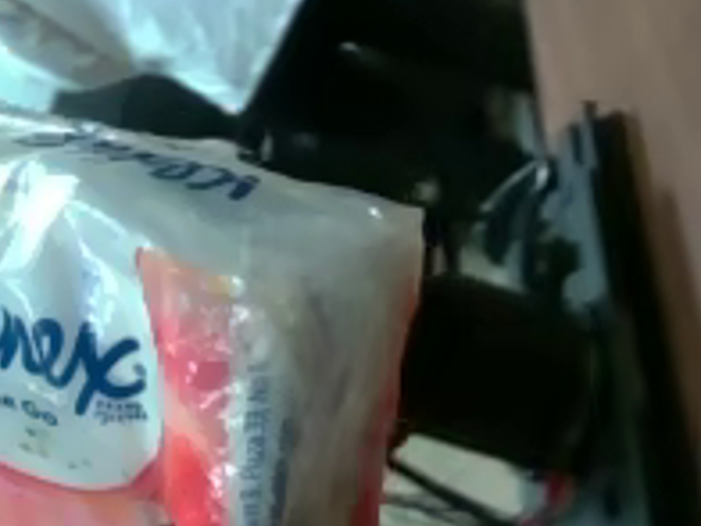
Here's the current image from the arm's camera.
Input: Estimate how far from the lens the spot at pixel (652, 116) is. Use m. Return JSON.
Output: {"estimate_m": 0.516}
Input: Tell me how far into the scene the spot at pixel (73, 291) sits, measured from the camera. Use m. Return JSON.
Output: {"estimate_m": 0.103}
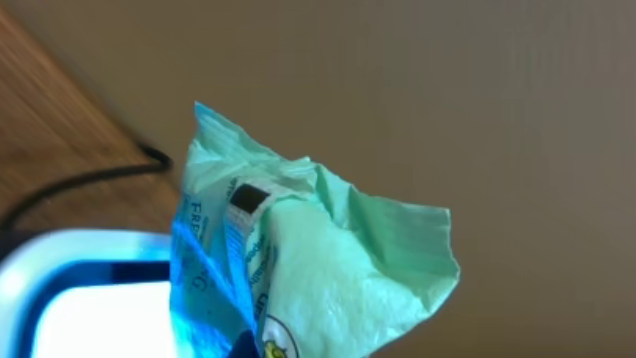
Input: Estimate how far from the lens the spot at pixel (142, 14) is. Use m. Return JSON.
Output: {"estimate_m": 0.232}
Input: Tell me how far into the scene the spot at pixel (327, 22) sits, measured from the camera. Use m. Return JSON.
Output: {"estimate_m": 0.229}
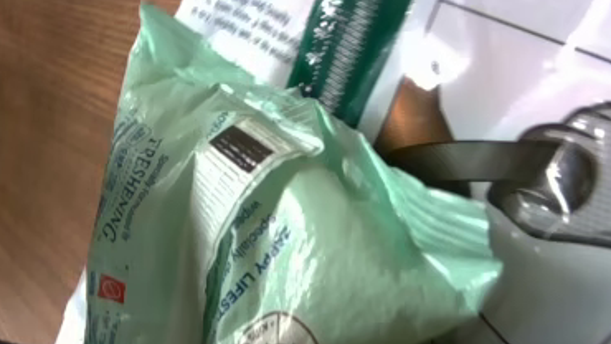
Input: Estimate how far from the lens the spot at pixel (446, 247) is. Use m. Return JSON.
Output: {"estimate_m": 0.077}
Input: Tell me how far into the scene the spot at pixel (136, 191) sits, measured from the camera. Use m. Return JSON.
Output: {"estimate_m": 0.097}
